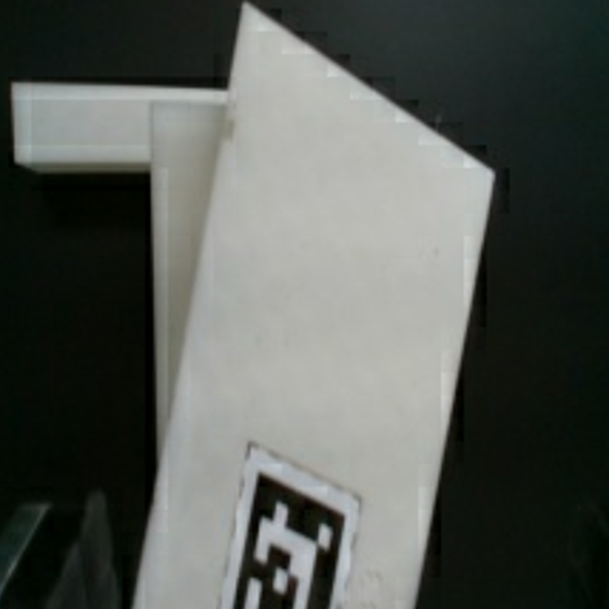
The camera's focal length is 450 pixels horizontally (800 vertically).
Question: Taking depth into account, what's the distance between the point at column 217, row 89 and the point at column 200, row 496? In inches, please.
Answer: I get 7.3 inches.

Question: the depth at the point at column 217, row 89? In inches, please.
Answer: 9.9 inches or so.

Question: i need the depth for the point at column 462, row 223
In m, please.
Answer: Roughly 0.094 metres.

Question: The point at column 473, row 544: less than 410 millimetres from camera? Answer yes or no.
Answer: yes

